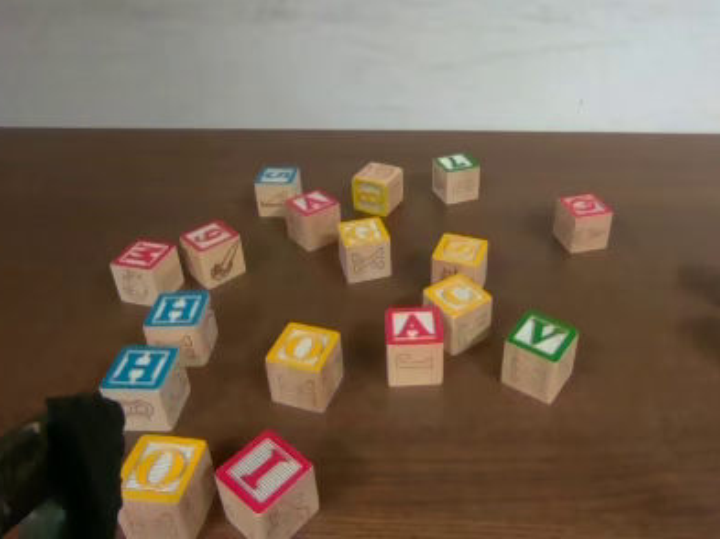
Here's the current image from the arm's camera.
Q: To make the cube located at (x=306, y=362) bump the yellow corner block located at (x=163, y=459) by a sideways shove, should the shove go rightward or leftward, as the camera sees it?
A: Leftward
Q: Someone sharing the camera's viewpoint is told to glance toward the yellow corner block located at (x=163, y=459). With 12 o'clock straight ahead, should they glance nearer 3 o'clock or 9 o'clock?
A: 9 o'clock
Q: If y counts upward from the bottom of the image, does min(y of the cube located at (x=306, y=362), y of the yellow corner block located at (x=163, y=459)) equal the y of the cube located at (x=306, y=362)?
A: No
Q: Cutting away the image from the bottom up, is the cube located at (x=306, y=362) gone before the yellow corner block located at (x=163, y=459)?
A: No
